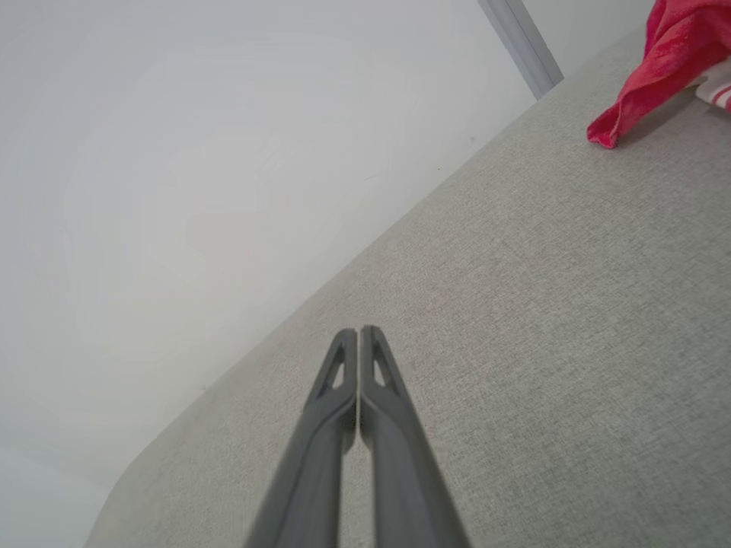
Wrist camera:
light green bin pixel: can't see any light green bin
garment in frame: Y
